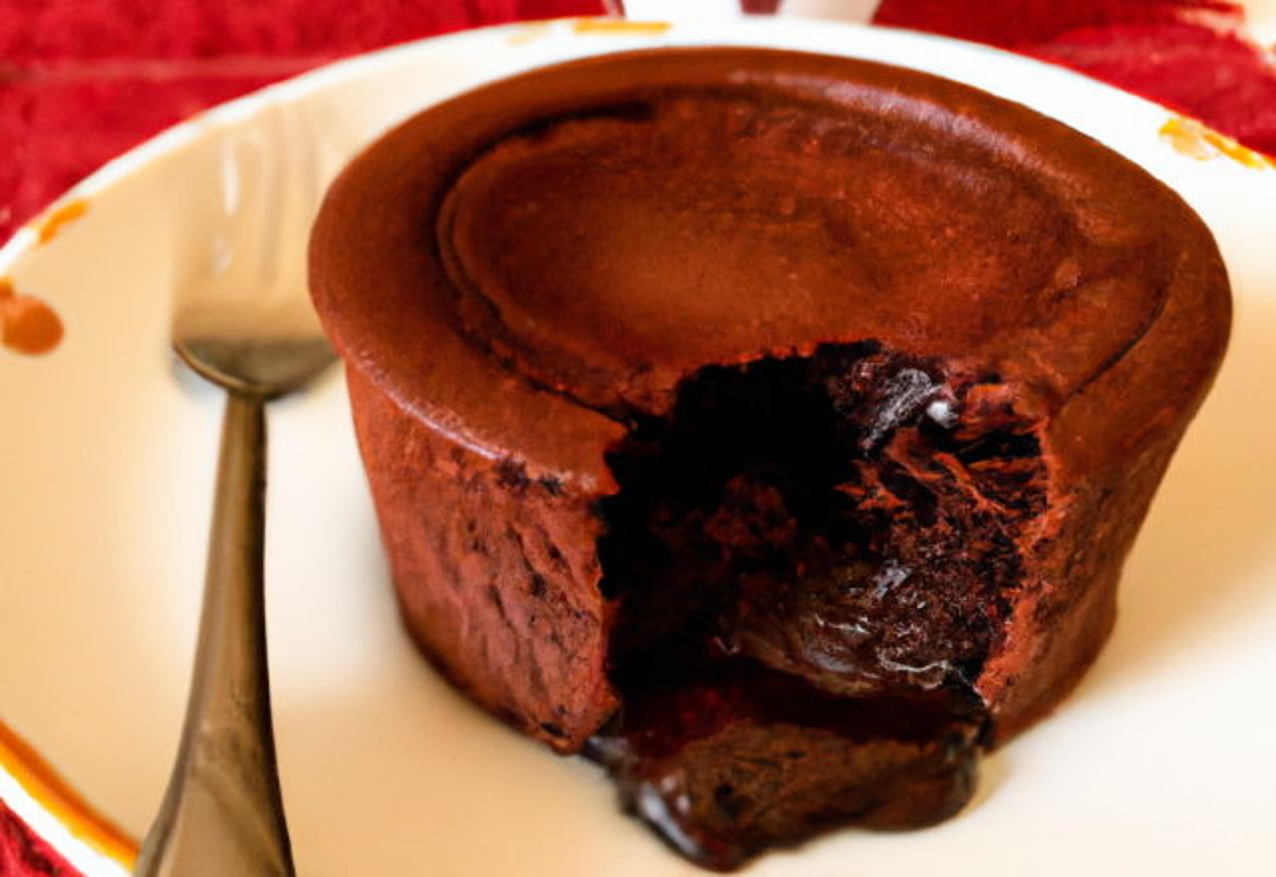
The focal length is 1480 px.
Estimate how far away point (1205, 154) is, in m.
0.164
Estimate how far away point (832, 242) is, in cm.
13.2
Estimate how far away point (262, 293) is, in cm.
15.7
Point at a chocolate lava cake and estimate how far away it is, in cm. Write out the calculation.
Position in the image: (766, 415)
Edge pixels: (327, 327), (1149, 487)
Size in pixels = sqrt((1149 - 327)^2 + (487 - 327)^2) = 837 px
Physical size ≈ 7.2 cm
Depth = focal length * physical size / size in pixels = 1480 * 7.2 / 837 = 12.7 cm
